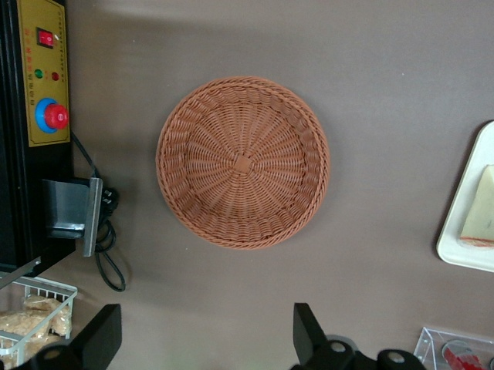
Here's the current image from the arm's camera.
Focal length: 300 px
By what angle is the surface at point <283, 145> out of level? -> About 1 degree.
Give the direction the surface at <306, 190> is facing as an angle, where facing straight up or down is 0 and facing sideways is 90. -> About 52 degrees.
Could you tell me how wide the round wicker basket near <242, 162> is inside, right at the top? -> About 27.2 centimeters.
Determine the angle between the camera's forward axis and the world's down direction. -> About 14 degrees.
